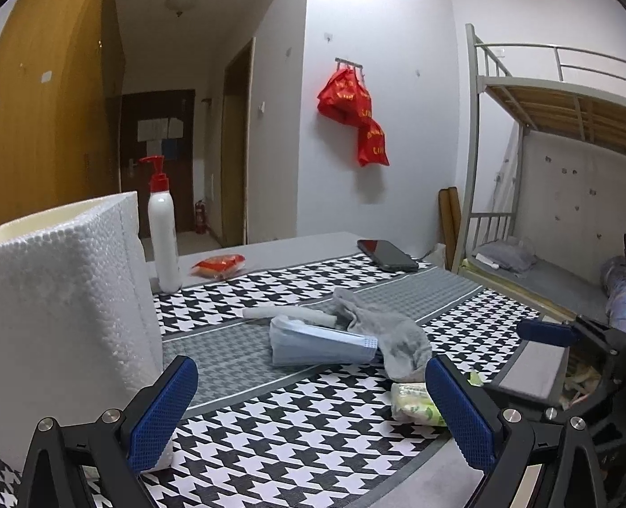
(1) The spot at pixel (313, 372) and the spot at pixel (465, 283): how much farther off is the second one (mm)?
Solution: approx. 206 millimetres
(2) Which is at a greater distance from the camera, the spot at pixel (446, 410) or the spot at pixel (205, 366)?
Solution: the spot at pixel (205, 366)
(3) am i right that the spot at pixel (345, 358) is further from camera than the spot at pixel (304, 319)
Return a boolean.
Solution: false
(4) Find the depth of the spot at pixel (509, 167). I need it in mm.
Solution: approx. 1766 millimetres
